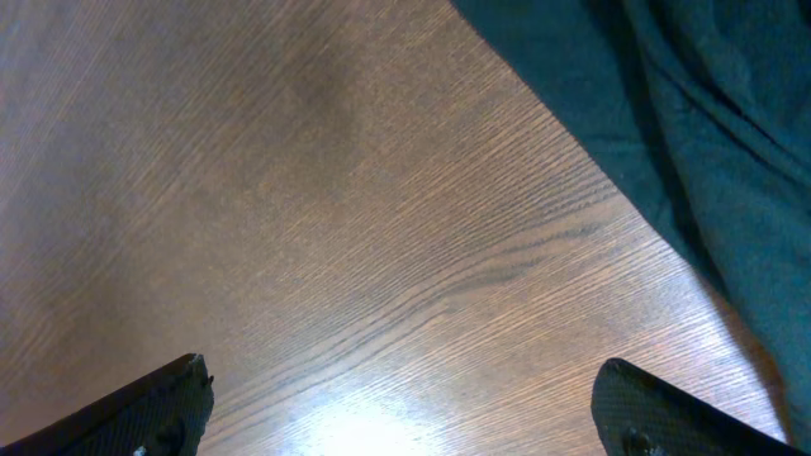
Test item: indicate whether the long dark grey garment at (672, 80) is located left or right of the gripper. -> right
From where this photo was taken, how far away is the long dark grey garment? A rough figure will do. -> 18cm
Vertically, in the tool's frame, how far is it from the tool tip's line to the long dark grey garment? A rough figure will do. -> 5cm up
